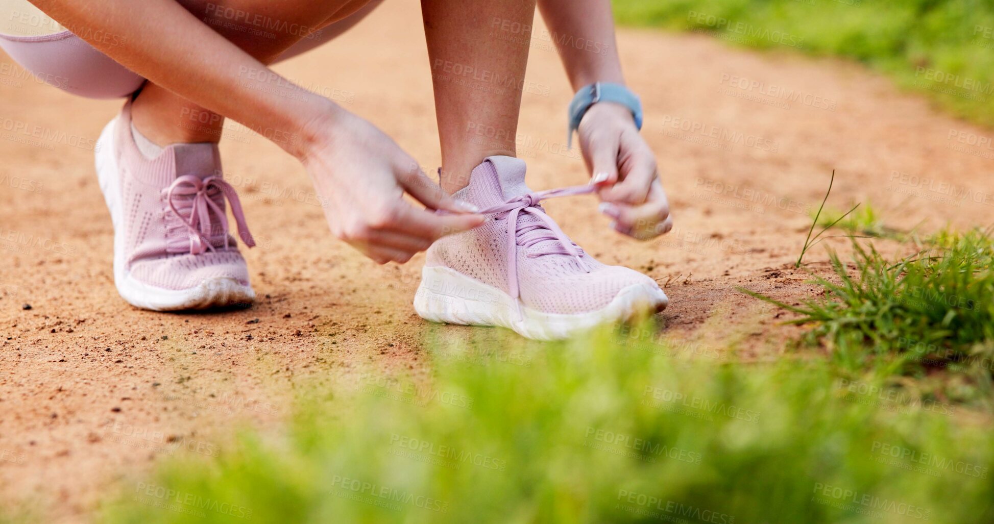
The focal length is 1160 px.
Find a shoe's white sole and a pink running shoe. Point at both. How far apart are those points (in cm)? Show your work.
Shoe's white sole: pixel (504, 311), depth ≈ 109.2 cm
Pink running shoe: pixel (524, 266), depth ≈ 109.5 cm
Gap across the image ≈ 4.7 cm
Depth gap = 109.5 − 109.2 = 0.3 cm
Straight-line distance = √(gap across the image² + depth gap²) = √(4.7² + 0.3²) = 4.7 cm
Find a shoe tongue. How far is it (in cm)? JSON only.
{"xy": [502, 190], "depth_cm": 113.0}
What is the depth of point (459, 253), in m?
1.13
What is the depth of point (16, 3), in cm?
116.7
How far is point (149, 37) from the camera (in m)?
0.95
